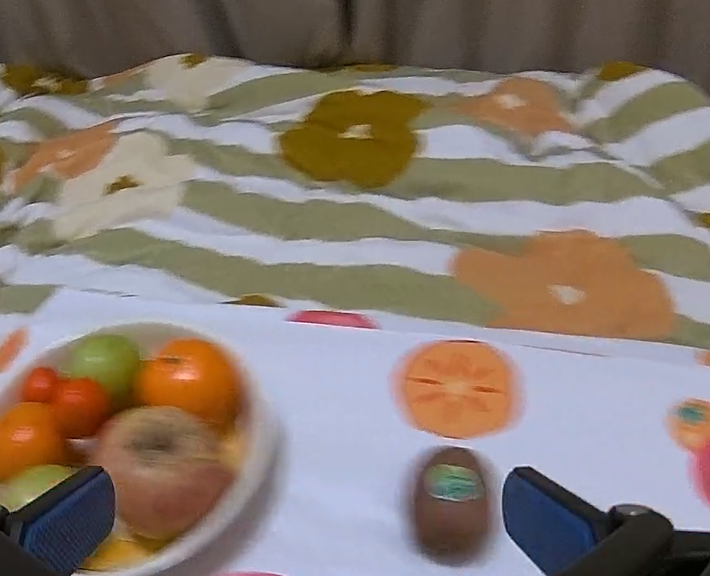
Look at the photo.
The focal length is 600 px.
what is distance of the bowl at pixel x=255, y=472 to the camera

31.6 cm

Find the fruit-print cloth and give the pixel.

x=579, y=463

